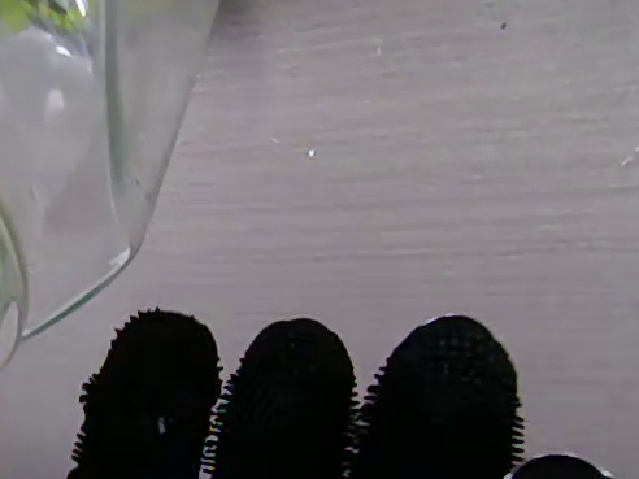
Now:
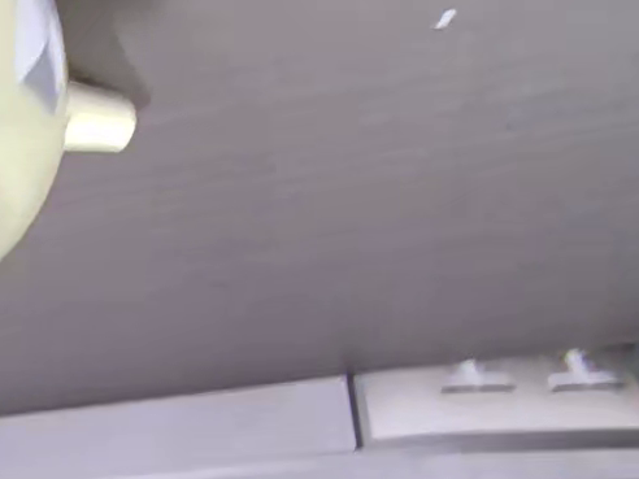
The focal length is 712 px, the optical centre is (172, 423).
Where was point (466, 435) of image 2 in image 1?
out of view
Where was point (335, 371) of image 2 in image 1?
out of view
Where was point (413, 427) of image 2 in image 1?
out of view
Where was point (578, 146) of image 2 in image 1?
out of view
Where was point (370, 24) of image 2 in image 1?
out of view
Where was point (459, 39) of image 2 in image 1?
out of view
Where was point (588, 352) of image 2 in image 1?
out of view
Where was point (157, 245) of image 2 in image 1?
out of view
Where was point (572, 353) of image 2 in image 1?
out of view
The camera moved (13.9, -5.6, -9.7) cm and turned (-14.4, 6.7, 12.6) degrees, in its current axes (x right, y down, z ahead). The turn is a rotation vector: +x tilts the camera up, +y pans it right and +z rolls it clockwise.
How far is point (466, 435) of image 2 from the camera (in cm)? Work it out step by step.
Match in image 1: out of view, so can't triangulate
Depth ~ 45.2 cm
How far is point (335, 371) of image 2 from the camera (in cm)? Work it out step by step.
Match in image 1: out of view, so can't triangulate
Depth ~ 49.4 cm
